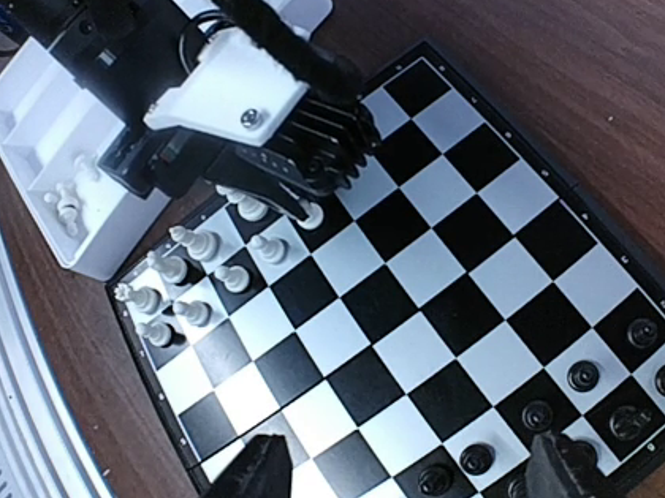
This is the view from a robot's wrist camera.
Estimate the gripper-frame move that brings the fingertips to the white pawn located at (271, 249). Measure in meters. You'd move 0.077 m to the left, 0.073 m down and 0.200 m forward.
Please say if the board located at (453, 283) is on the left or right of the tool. I'd say right.
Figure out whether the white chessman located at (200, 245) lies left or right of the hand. Easy: left.
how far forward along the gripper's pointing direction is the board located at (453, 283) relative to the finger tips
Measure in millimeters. Something like 168 mm.
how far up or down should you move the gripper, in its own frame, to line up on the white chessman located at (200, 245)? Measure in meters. The gripper should go 0.077 m down.
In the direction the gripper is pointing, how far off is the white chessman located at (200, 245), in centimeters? 20.7 cm or so.
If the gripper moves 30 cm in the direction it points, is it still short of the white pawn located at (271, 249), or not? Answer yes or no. no
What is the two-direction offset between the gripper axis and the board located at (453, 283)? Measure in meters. The alignment correction needed for the board located at (453, 283) in the tool frame is 0.025 m to the right and 0.074 m down.
